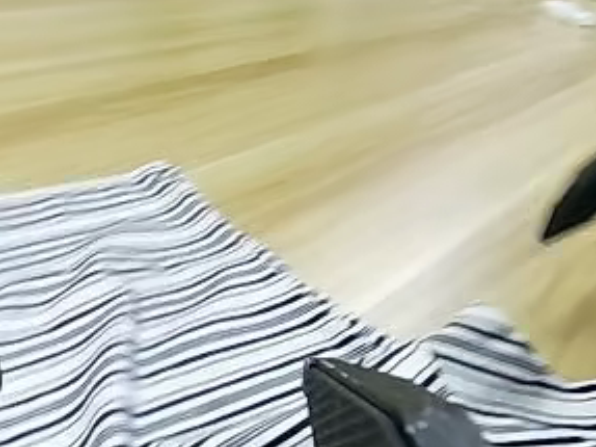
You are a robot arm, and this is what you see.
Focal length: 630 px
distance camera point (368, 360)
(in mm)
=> Its depth is about 323mm.
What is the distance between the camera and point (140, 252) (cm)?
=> It's 34.4cm away.
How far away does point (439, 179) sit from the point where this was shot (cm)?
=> About 54.6cm.
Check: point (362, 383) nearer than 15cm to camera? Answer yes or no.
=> yes
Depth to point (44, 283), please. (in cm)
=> Estimated at 29.8cm.
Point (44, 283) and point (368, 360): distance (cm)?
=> I get 16.8cm.
